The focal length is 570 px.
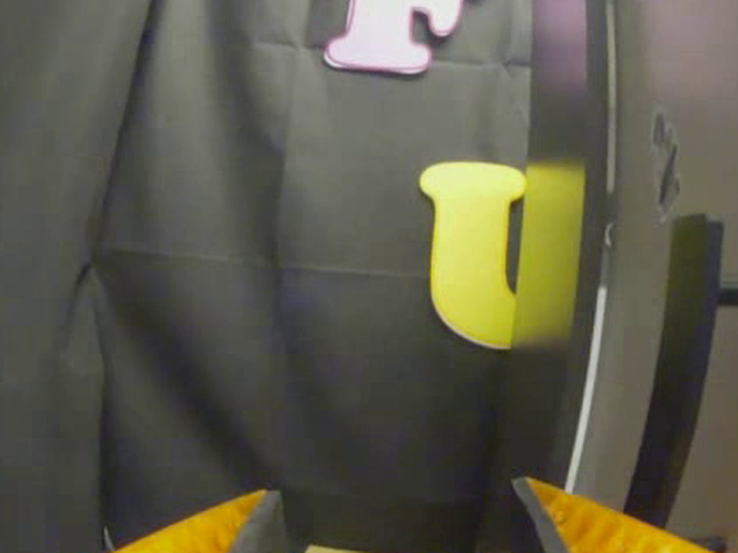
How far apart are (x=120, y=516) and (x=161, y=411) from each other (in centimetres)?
26.3

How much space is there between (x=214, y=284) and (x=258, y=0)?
50.7 centimetres

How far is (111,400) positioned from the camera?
2.649 ft

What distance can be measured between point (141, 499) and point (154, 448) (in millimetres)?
121

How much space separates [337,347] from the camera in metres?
0.80

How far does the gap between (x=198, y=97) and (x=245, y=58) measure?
0.10 meters

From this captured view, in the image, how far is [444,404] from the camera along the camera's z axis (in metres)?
0.80

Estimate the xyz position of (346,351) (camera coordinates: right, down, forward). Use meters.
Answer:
(-0.033, 0.123, 0.801)

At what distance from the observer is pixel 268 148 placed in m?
0.79

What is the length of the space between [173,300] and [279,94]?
0.38m

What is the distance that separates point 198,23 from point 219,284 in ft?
1.52

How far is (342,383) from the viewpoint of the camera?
0.80m

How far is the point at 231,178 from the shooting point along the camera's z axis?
0.79m

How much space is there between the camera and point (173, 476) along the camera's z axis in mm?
818

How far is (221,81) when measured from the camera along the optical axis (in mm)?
781

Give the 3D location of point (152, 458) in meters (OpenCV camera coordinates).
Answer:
(-0.345, 0.339, 0.816)

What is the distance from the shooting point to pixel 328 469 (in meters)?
0.81

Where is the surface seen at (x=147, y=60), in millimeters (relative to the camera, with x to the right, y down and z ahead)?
(-355, -372, 774)
